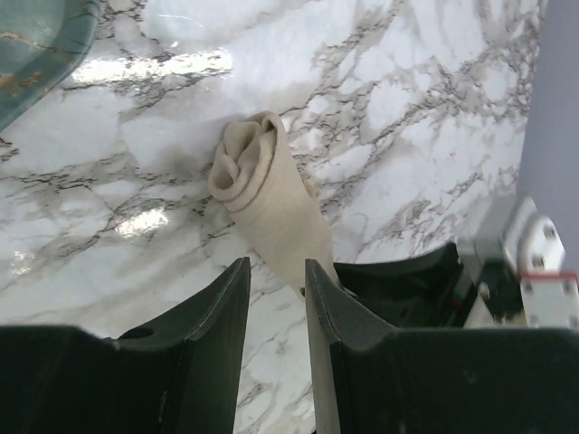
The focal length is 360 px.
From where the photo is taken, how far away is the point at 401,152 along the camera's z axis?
0.367m

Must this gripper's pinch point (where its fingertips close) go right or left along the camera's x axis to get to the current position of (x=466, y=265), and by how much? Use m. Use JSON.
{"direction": "right", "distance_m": 0.088}

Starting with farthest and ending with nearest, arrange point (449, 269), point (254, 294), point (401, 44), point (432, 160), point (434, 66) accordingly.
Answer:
point (432, 160)
point (434, 66)
point (401, 44)
point (254, 294)
point (449, 269)

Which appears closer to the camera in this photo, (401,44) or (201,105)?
(201,105)

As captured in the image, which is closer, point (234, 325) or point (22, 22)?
point (234, 325)

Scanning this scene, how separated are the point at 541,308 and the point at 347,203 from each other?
0.196 metres

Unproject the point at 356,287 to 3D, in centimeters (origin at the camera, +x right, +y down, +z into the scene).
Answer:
(5.1, 5.2, 27.9)

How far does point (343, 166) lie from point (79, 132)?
20.5 cm

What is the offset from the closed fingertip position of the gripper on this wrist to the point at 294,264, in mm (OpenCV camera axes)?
(8, 11, 92)

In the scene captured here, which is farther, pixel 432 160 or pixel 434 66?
pixel 432 160

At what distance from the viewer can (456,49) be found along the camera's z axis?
386 mm

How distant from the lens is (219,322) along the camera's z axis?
0.083 metres

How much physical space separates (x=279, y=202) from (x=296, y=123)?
0.286 ft

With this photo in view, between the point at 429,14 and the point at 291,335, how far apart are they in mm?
334

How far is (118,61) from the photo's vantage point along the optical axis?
18.2 cm

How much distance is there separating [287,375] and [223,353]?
27.7 centimetres

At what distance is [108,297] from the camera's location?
0.209 m

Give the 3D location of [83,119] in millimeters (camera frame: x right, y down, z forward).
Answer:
(-106, -52, 179)

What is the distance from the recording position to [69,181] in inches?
7.13

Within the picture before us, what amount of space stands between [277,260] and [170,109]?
4.39 inches

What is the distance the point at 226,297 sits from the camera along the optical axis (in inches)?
3.89

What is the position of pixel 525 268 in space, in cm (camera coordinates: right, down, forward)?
(9.8, 2.0, 14.7)

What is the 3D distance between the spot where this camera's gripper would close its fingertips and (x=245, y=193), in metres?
0.056

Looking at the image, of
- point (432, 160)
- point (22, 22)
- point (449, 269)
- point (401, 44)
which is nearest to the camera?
point (22, 22)

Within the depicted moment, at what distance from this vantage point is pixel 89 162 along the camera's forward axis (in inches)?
7.28

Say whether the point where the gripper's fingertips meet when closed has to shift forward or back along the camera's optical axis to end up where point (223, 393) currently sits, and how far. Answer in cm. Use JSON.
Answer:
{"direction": "back", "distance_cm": 6.2}

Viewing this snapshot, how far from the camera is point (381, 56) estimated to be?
311mm
